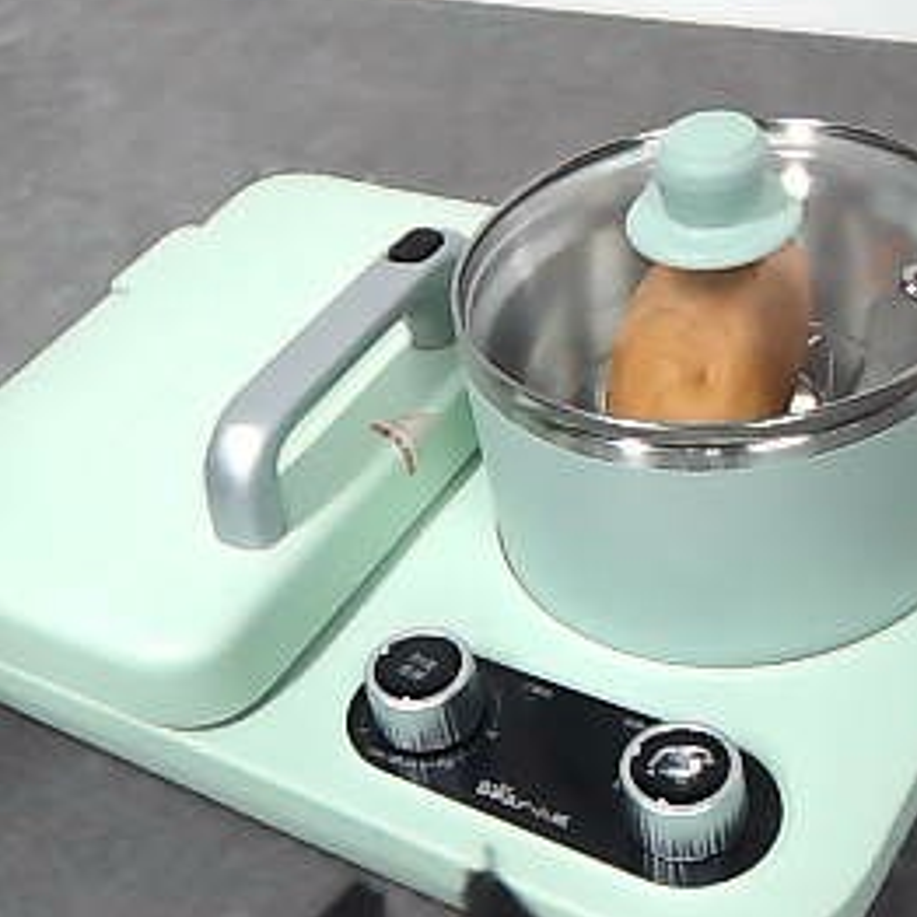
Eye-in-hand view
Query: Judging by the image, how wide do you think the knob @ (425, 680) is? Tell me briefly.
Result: Something like 3.2 centimeters.
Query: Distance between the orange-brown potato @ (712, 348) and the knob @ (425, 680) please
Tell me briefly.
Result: Best guess: 12.6 centimeters.
